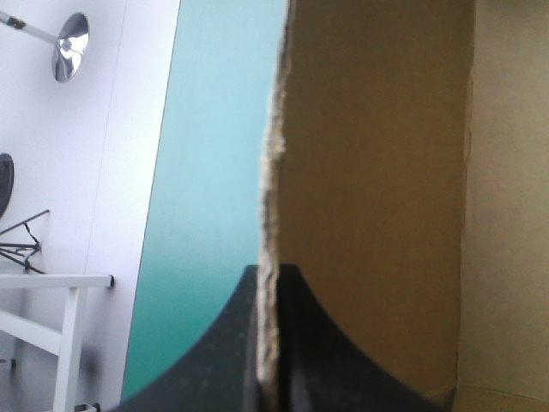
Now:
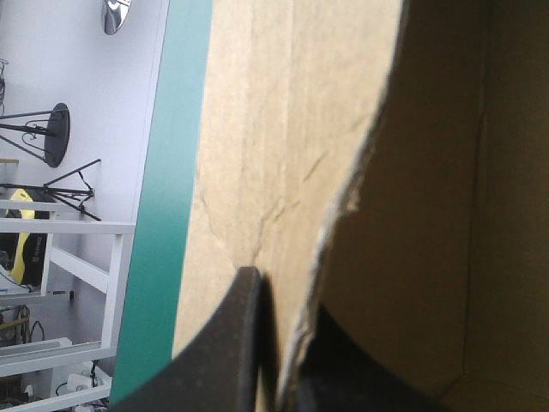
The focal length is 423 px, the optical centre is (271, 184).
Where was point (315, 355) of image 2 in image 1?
on the gripper
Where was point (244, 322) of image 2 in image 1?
on the gripper
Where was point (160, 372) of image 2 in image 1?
on the gripper
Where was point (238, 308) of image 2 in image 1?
on the gripper
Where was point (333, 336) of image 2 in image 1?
on the gripper
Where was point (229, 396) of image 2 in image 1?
on the gripper
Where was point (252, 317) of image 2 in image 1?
on the gripper
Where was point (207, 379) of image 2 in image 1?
on the gripper
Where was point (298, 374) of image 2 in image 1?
on the gripper
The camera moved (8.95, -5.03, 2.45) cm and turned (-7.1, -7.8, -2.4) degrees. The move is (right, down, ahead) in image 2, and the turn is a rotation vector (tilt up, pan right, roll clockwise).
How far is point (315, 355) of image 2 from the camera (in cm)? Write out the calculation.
In image 1: it moves with the camera, so can't triangulate
Depth by eye: about 7.4 cm
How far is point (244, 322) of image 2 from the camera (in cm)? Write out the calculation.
In image 1: it moves with the camera, so can't triangulate
Depth by eye: about 8.5 cm
